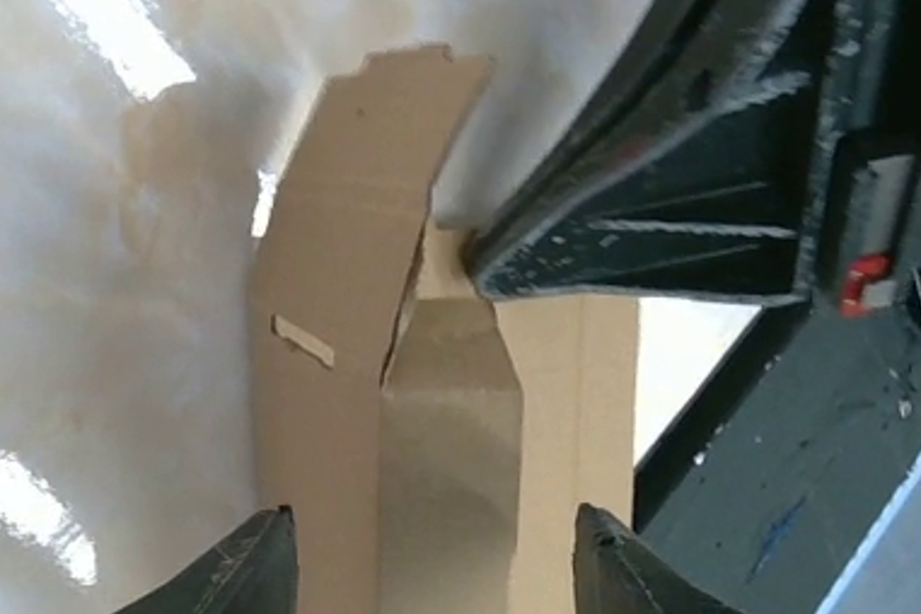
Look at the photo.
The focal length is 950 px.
How much reach is still needed along the approach axis to get level with the small brown cardboard box located at column 431, row 501? Measure in mm. Answer in a sentence.

It's 6 mm.

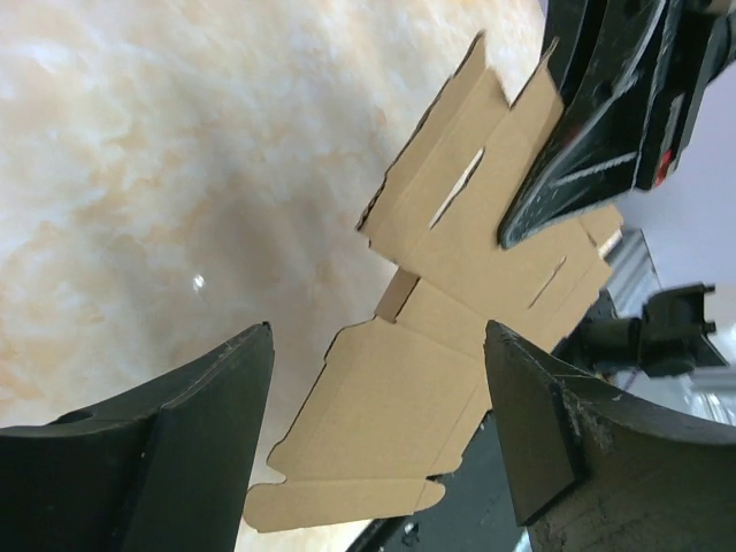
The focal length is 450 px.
How much reach is still needed along the approach axis to get level with the plain brown cardboard box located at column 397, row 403? Measure in mm. Answer in a sentence.

It's 17 mm.

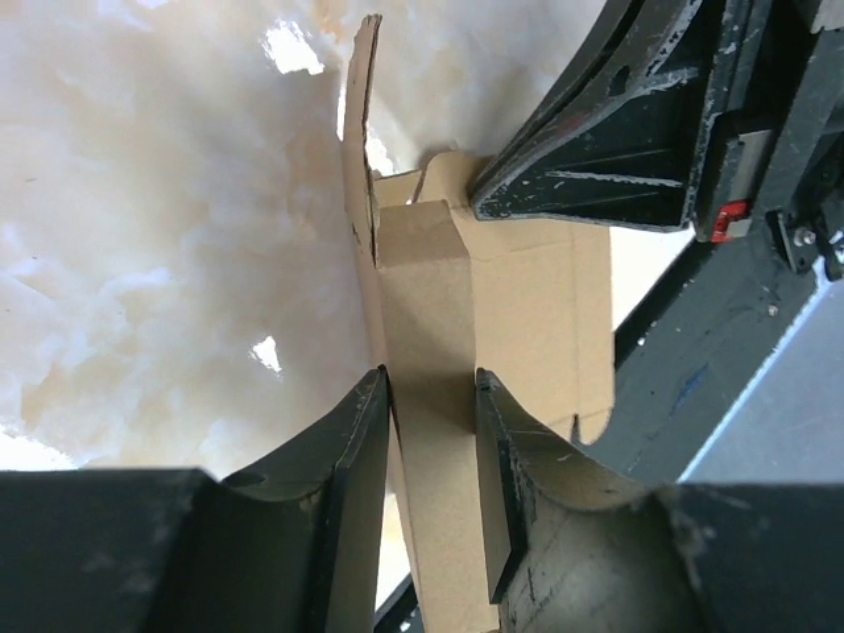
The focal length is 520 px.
How much reach is still needed along the approach axis to get level with the plain brown cardboard box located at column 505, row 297? Measure in mm. Answer in a sentence.

It's 81 mm.

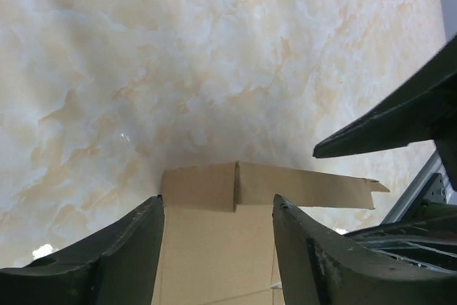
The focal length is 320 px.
How much reach is still needed along the approach axis to get level with the plain brown cardboard box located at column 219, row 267? Measure in mm. Answer in a sentence.

It's 24 mm.

